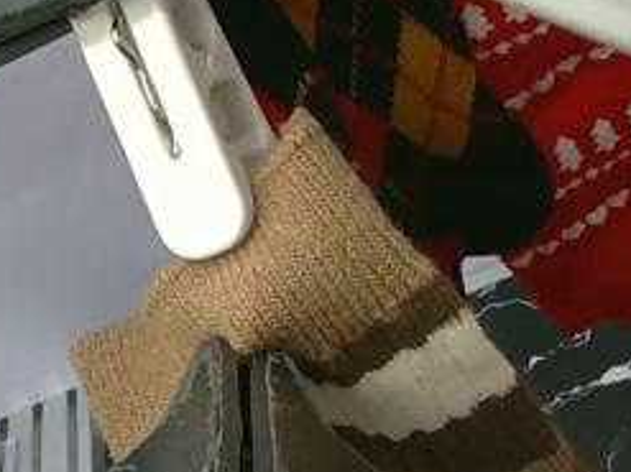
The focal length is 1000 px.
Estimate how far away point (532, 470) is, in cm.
14.2
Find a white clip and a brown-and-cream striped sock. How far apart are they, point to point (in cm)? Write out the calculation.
White clip: pixel (167, 75), depth ~ 13.6 cm
Brown-and-cream striped sock: pixel (328, 289), depth ~ 13.8 cm
Difference across the image ~ 3.6 cm
Depth difference = 13.8 - 13.6 = 0.2 cm
Straight-line distance = sqrt(difference across the image**2 + depth difference**2) = sqrt(3.6**2 + 0.2**2) = 3.6 cm
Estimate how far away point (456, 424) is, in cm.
14.0
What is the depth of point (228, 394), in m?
0.12
